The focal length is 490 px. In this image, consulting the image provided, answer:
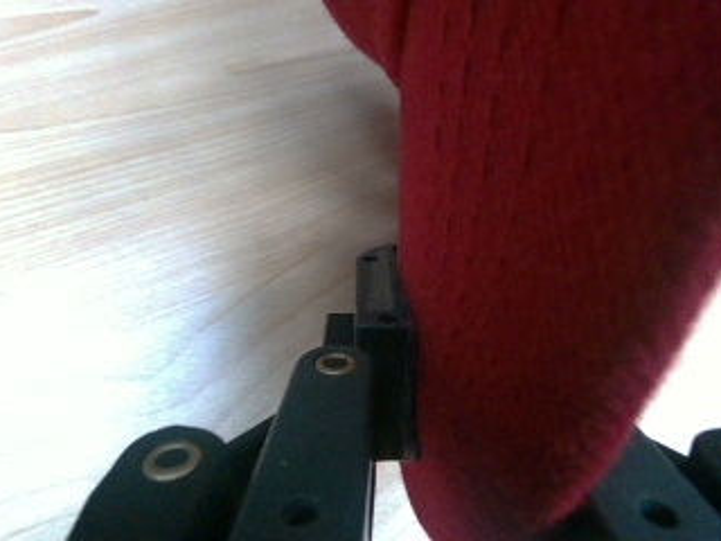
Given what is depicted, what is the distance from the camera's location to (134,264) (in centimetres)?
15.1

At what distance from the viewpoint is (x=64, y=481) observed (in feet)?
0.392

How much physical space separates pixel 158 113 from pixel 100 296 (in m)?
0.077

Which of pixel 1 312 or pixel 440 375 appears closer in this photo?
pixel 440 375

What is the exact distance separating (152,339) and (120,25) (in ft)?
0.468

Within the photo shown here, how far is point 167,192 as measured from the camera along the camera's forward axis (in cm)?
16.6

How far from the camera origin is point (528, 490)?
2.49 inches

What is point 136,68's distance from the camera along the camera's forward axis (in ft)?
0.630

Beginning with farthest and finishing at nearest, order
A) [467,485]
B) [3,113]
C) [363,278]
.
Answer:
[3,113] → [363,278] → [467,485]

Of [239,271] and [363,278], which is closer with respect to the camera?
[363,278]

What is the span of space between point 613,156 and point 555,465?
0.037m

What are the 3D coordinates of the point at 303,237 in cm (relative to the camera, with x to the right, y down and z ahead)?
(-1.9, -1.1, 16.5)

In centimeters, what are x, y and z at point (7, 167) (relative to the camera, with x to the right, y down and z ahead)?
(-11.6, -3.4, 16.1)

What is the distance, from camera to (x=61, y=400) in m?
0.129

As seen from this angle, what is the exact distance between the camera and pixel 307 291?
0.155 meters

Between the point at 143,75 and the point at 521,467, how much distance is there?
19.5 cm

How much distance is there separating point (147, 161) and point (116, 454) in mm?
98

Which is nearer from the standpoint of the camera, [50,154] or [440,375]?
[440,375]

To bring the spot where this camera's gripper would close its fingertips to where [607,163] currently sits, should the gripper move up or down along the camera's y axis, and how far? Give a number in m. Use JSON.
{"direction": "up", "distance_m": 0.017}

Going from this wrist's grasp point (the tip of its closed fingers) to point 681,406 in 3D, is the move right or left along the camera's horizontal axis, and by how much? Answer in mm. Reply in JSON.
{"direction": "right", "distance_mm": 93}

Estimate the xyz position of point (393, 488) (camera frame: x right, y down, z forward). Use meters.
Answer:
(0.009, 0.056, 0.126)

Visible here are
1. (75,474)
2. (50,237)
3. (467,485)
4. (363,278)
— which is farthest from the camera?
(50,237)

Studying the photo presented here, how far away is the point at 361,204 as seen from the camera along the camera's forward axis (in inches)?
6.92

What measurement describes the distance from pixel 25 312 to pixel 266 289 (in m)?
0.068

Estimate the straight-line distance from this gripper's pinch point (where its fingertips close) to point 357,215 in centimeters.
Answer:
6.7

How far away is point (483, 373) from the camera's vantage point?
0.066 metres

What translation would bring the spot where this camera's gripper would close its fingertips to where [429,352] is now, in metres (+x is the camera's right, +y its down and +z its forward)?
(0.000, 0.006, -0.034)
